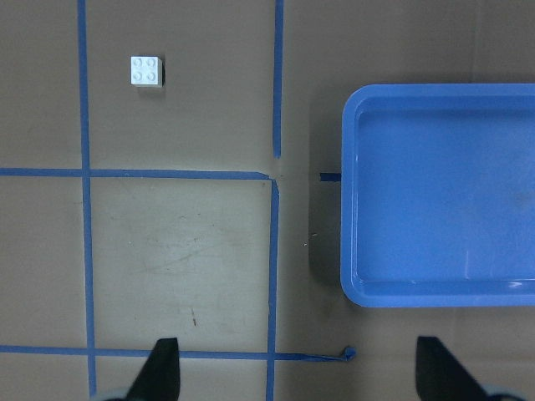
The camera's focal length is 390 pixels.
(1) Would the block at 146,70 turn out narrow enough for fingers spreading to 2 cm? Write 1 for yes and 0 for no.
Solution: 0
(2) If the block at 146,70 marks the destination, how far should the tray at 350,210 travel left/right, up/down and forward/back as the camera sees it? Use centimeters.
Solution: left 24.4, then up 16.8, then forward 0.3
